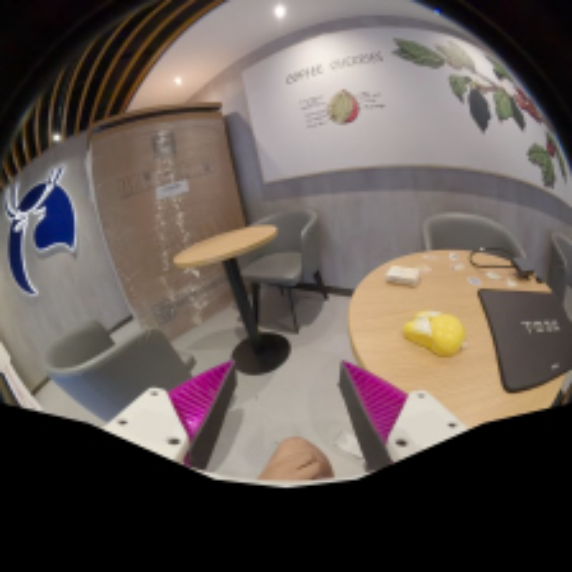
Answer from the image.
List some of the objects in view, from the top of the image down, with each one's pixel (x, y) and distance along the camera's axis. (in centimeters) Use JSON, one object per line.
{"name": "gray chair", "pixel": [292, 259], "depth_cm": 172.1}
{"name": "yellow plush toy", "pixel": [443, 335], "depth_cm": 22.6}

